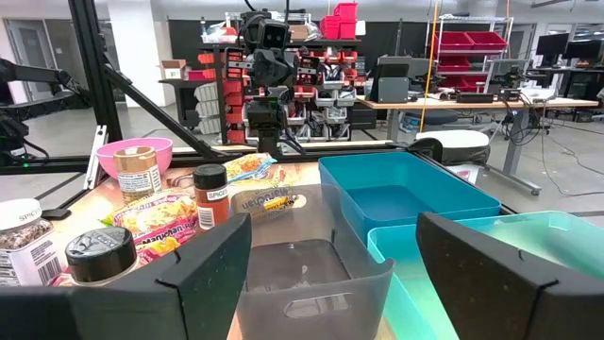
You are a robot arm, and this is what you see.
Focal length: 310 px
Question: How much distance separates the camera from the spot at (577, 94)?
Answer: 4.952 meters from the camera.

Question: I'd like to know the distance between the spot at (15, 212) and the spot at (437, 248).
Answer: Just about 0.378 meters.

Question: Between the spot at (15, 212) and the spot at (472, 162), which is at greater depth?
Answer: The spot at (472, 162), I'd say.

Question: So how far is the spot at (74, 59) from the spot at (201, 152)?
Answer: approx 5.541 meters

Question: The spot at (201, 152) is how far from the camera?
Answer: Roughly 0.730 meters.

